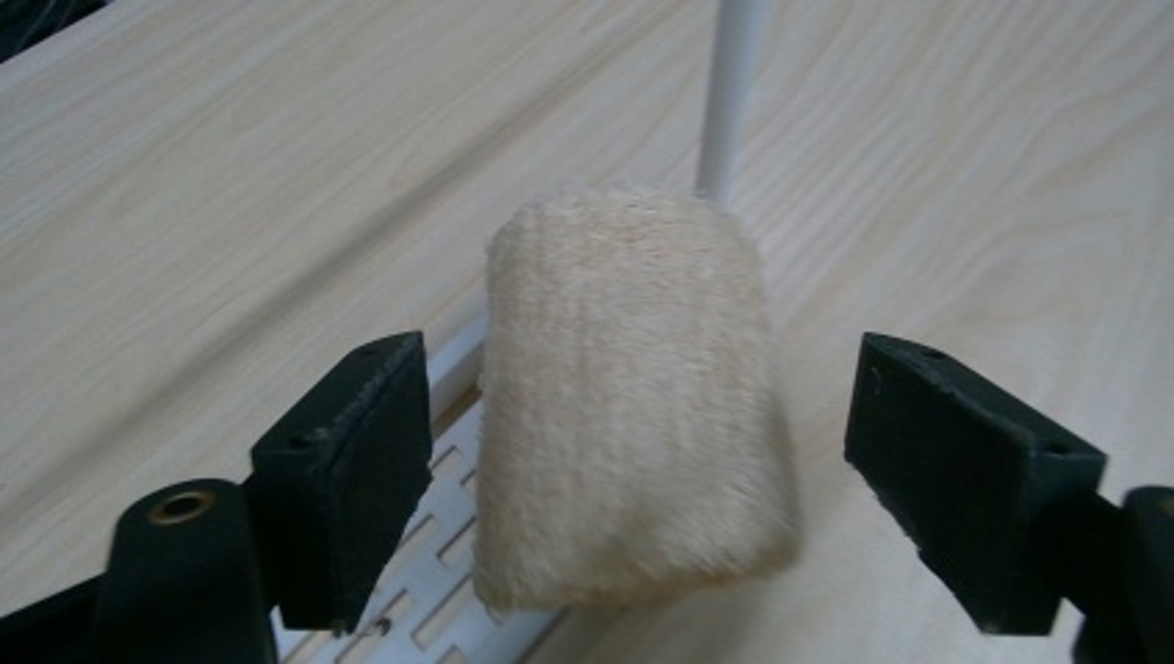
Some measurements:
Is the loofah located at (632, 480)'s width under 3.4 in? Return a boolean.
true
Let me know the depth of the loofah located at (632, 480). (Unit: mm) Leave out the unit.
97
